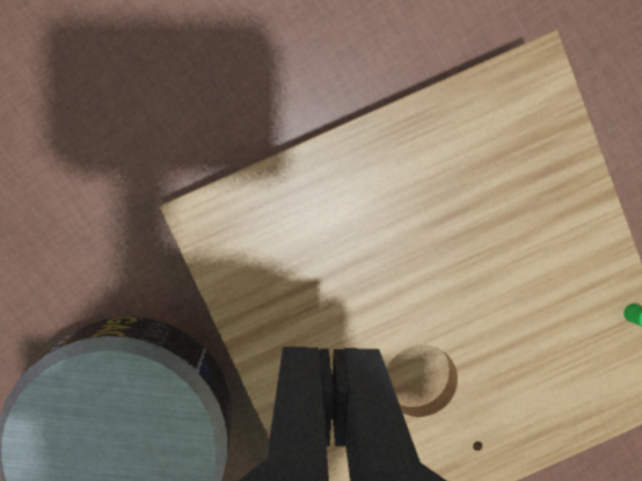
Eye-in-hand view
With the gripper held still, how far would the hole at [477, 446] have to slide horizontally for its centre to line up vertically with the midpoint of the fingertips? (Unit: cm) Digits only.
8.9
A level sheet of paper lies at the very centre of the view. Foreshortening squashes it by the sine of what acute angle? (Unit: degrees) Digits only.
80
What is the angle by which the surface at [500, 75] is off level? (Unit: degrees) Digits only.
0
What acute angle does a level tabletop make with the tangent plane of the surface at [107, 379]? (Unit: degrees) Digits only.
0
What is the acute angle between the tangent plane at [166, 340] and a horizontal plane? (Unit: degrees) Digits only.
90
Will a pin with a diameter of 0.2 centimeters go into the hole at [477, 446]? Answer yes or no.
Yes
